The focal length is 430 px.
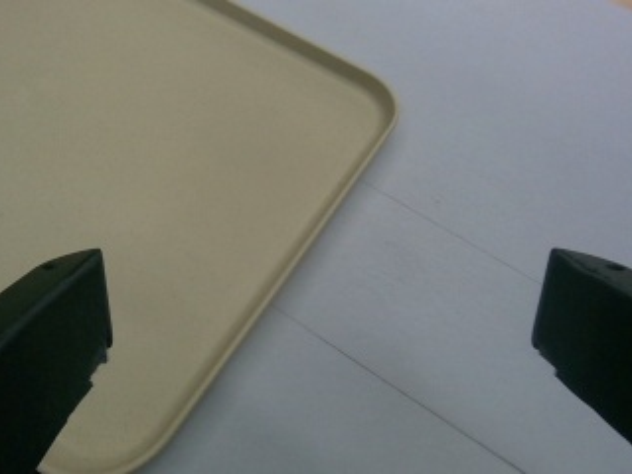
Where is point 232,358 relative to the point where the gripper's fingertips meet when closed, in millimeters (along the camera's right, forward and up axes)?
(-38, 85, -50)

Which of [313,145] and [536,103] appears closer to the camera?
[313,145]

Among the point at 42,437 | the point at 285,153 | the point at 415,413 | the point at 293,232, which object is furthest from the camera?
the point at 285,153

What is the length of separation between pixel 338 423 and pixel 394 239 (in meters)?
0.101

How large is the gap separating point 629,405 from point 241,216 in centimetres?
18.6

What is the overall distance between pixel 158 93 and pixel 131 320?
146 mm

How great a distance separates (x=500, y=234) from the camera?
257 mm

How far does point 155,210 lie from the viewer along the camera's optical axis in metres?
0.224

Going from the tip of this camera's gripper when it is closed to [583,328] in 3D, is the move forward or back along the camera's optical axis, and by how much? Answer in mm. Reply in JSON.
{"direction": "back", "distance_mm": 29}

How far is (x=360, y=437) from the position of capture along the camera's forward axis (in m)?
0.193

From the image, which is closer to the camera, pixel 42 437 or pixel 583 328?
pixel 42 437

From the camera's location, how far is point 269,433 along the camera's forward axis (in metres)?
0.186

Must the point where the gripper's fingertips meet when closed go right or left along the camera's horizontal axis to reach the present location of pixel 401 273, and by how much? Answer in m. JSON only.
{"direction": "right", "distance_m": 0.046}

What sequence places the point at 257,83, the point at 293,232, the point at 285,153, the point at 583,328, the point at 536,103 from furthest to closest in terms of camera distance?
the point at 536,103 > the point at 257,83 > the point at 285,153 > the point at 293,232 > the point at 583,328

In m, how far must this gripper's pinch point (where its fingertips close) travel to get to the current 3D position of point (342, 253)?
0.121

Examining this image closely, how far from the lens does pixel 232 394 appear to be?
190mm

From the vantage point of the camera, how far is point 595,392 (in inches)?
3.24

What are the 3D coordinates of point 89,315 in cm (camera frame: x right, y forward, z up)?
(-4.2, 7.6, -1.4)

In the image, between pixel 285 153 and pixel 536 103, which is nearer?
pixel 285 153

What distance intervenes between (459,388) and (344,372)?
2.22 inches

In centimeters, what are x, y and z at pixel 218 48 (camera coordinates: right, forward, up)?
(-6.7, 28.6, 12.8)

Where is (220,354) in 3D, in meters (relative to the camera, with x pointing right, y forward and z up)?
(-0.045, 0.197, -0.055)

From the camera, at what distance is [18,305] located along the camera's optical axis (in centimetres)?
6.2

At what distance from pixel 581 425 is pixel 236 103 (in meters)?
0.254

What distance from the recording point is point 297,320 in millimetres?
211

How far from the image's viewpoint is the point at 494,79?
0.311 meters

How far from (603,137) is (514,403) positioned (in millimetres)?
197
